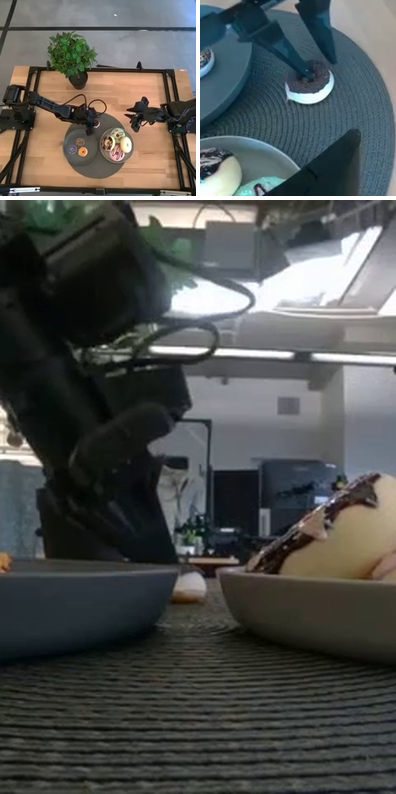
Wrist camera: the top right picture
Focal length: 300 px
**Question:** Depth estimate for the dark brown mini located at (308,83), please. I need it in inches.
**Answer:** 12.3 inches or so.

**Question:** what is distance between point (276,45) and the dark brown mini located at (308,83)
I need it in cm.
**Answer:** Approximately 5.1 centimeters.

